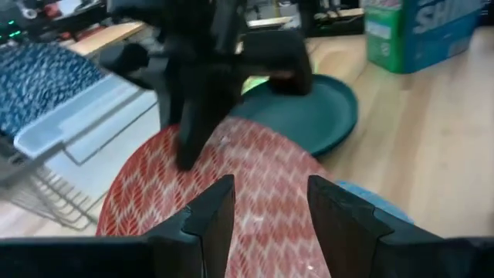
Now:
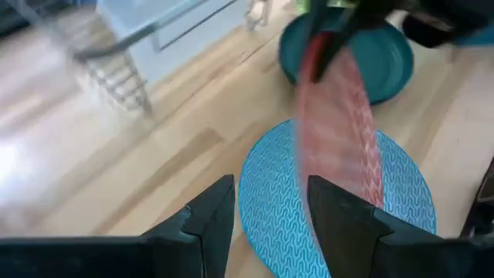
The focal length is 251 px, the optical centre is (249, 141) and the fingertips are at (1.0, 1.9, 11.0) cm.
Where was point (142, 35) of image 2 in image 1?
[51, 152]
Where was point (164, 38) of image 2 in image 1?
[81, 153]
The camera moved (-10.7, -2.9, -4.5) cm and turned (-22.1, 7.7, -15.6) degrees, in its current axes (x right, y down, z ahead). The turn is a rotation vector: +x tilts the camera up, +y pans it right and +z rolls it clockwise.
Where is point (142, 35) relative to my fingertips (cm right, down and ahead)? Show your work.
Match in image 1: (51, 152)
Lens distortion: small
Corrected for the turn = (51, 152) rotated by (22.1, -7.7, 15.6) degrees = (-19, -29)
Disparity in x = -19 - 142 = -161 px
Pixels from centre = -19 - 249 = -268 px
Depth = (focal length × move right - pixels from centre × move ahead) / disparity = (251 × (-10.7) - (-268) × (-4.5)) / (-161) = (-2685.7 - 1206) / (-161) = -3891.7 / (-161) = 24.2 cm
Right of the camera = (x - centre x) × depth / focal length = (142 - 249) × 24.2 / 251 = -10.3 cm
Down from the camera = (y - centre y) × depth / focal length = (35 - 141) × 24.2 / 251 = -10.2 cm
Offset = (right, down, depth) - fingertips = (-10.3, -10.2, 24.2) - (1.0, 1.9, 11.0) = (-11.3, -12.1, 13.2) cm
Between the fingers? no
